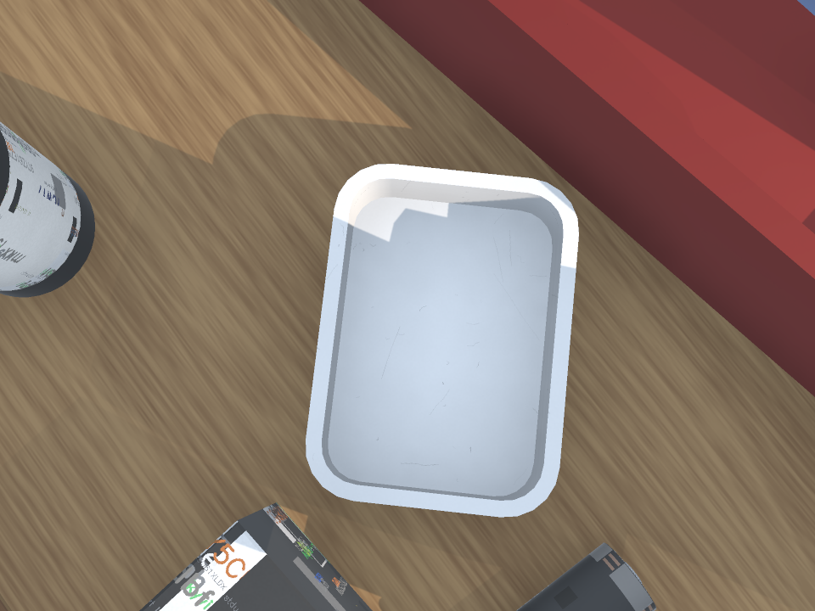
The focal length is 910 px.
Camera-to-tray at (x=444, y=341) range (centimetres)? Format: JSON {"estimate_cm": 32.1}
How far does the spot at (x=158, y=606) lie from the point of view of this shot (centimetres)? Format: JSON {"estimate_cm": 23.8}
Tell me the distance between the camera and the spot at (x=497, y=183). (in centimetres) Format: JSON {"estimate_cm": 30.5}
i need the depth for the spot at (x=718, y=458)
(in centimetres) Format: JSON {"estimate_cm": 31.8}
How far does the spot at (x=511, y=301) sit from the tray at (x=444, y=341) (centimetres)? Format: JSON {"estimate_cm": 2.8}
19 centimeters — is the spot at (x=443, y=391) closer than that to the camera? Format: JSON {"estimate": false}
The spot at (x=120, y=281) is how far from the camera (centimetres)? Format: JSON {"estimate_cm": 32.7}
